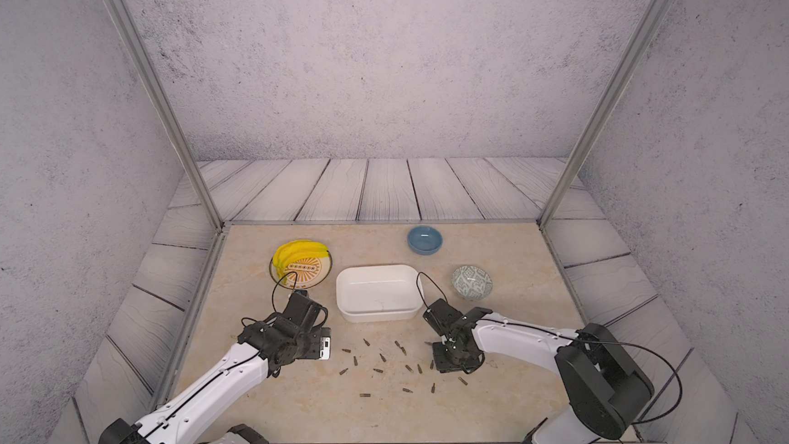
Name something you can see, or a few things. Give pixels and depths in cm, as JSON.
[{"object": "green patterned bowl", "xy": [471, 283], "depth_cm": 105.0}, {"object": "yellow bananas", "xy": [286, 253], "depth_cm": 107.4}, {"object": "blue bowl", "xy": [422, 240], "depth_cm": 115.5}]
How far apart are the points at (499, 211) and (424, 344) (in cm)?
59.9
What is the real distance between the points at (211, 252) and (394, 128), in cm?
75.5
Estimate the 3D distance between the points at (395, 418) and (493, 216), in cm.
79.6
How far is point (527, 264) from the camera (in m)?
1.118
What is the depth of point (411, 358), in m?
0.912
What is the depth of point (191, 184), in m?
1.103
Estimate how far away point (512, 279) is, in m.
1.069
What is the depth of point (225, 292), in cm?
105.2
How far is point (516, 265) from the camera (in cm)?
111.0
